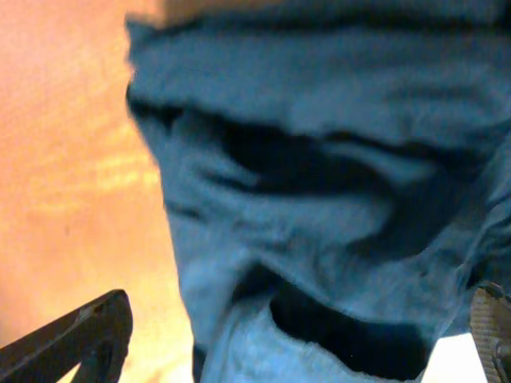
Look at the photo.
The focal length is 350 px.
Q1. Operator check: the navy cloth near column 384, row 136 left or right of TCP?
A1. right

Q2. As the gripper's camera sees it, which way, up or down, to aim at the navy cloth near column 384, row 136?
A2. up

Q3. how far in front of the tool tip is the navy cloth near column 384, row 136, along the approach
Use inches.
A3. ~4.4 inches

